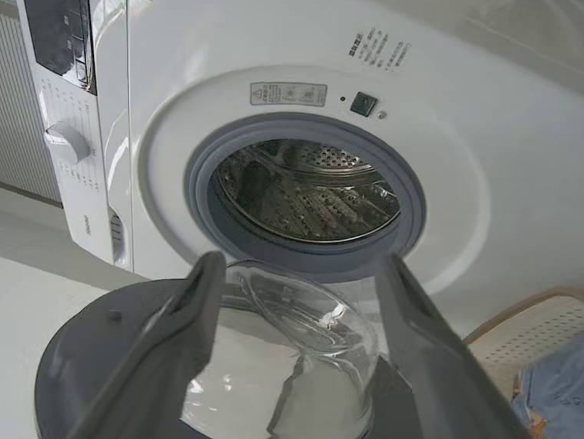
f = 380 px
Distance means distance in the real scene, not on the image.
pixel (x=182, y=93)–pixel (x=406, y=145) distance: 24.0 centimeters.
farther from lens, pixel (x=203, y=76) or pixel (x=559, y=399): Pixel (x=559, y=399).
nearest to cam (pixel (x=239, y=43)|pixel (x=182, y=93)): Pixel (x=239, y=43).
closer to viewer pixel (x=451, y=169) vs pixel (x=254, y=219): Pixel (x=451, y=169).
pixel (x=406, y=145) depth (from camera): 40.5 centimeters.
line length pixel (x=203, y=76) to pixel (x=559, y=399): 54.5 centimeters.
